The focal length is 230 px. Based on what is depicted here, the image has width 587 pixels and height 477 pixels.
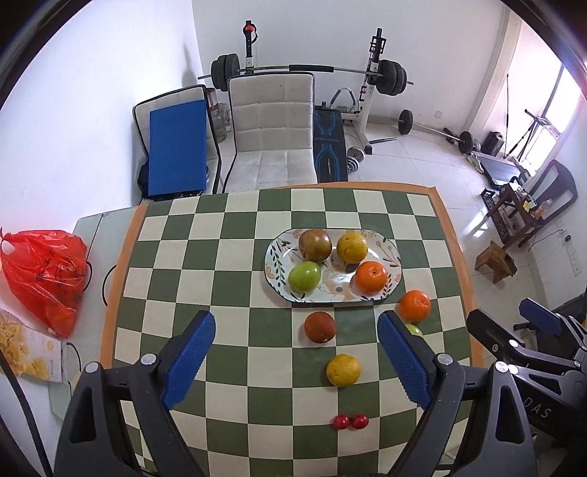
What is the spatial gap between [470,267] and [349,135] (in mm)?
1582

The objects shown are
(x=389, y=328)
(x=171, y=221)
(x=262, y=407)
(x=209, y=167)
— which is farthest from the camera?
(x=209, y=167)

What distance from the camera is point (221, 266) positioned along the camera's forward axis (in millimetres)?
452

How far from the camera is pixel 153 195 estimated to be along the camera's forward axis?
891 millimetres

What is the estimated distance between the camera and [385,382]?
1.122ft

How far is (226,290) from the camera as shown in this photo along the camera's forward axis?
0.428 meters

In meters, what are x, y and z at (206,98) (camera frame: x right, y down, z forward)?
(-0.413, -0.704, 0.814)

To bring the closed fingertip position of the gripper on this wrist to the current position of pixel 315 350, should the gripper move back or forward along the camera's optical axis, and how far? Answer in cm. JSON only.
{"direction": "forward", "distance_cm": 24.5}

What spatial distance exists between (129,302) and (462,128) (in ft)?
11.191

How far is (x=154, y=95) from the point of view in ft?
2.961

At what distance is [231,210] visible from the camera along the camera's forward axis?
0.524m

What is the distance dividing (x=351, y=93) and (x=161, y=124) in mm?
1672

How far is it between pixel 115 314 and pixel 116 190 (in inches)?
26.81

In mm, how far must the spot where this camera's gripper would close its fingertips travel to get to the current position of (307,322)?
249

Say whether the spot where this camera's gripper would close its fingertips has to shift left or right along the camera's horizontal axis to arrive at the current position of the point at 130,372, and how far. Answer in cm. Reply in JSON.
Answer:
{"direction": "left", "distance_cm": 6.3}

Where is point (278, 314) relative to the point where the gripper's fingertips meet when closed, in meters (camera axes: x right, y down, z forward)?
(-0.031, 0.087, 0.277)

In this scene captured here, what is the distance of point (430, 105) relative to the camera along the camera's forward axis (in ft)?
5.862

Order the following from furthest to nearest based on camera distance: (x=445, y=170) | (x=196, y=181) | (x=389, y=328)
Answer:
(x=445, y=170) → (x=196, y=181) → (x=389, y=328)

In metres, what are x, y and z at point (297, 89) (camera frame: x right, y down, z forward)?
(0.012, -0.727, 0.838)

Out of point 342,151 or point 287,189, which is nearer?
point 287,189

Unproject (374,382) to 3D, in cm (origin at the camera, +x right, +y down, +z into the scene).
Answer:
(14.6, 24.6, 34.3)

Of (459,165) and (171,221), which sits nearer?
(171,221)

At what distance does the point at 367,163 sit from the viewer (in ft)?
5.590

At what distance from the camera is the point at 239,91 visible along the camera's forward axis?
2.702ft

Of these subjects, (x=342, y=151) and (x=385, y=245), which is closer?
(x=385, y=245)

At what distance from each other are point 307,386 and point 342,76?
7.388 ft

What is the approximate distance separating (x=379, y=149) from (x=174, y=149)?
1.714 m
